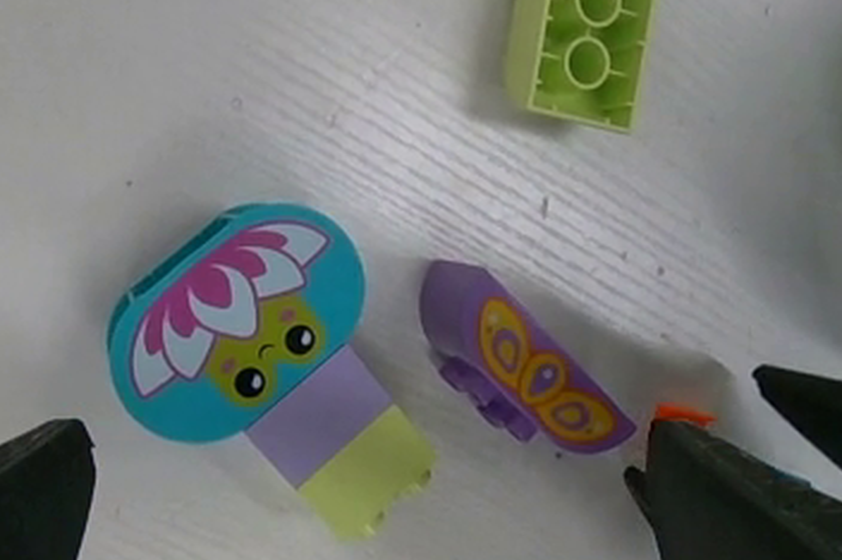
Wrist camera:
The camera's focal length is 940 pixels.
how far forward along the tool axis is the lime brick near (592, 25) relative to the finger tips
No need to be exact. 5in
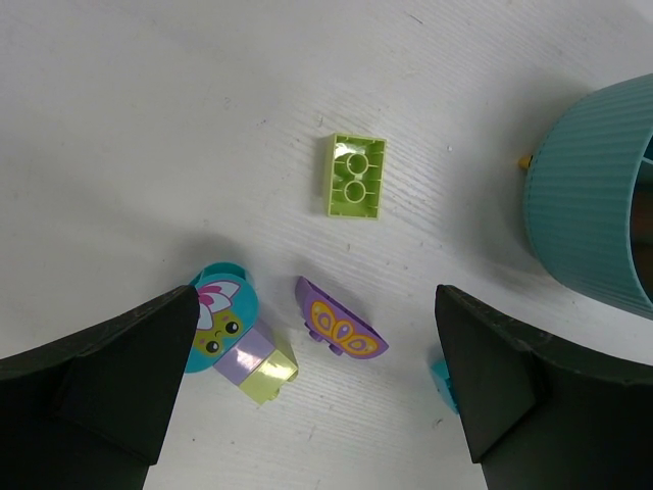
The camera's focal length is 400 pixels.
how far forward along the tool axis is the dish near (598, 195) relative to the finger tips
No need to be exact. 3in
